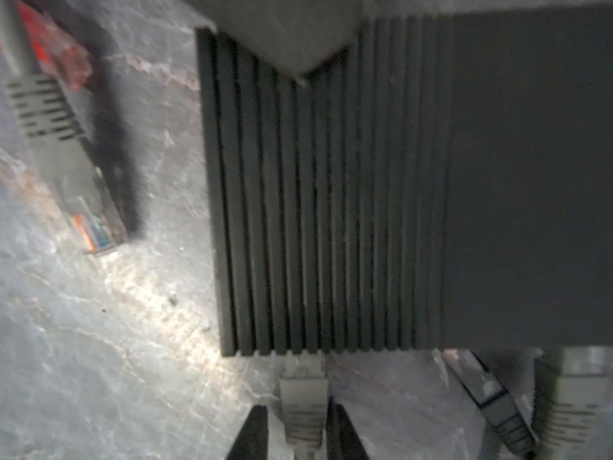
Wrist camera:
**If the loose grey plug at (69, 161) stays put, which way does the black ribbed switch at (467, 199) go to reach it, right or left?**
left

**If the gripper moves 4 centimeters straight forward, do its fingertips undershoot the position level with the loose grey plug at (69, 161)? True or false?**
false

